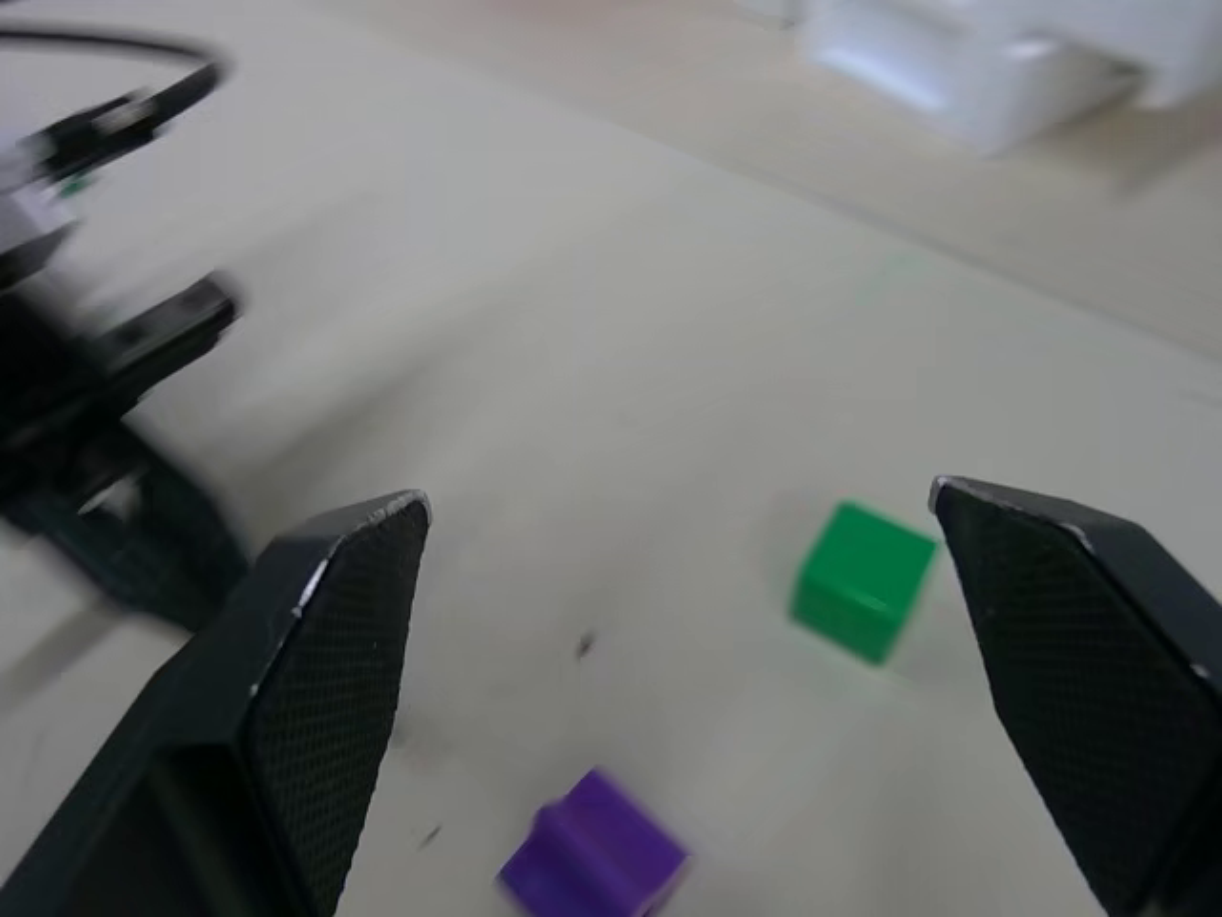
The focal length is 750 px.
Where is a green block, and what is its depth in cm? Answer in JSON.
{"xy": [863, 577], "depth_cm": 19.0}
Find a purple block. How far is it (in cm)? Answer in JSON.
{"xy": [590, 849], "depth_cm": 16.1}
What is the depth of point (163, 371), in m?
0.19
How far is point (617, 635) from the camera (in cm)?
20.9
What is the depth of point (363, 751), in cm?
7.8
